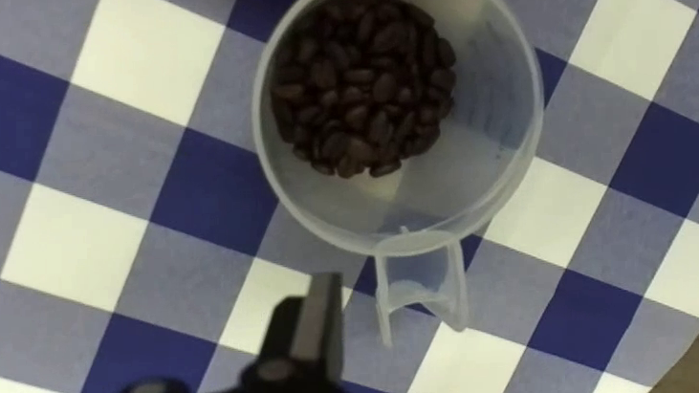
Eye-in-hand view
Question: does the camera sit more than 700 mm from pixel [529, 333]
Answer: no

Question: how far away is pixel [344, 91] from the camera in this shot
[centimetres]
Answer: Somewhere near 25.5 cm.

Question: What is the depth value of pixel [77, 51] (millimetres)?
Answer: Its depth is about 270 mm.

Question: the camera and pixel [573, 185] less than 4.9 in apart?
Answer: no

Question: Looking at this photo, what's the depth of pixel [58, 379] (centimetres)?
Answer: Estimated at 29.7 cm.

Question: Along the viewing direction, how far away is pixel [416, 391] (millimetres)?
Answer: About 319 mm from the camera.

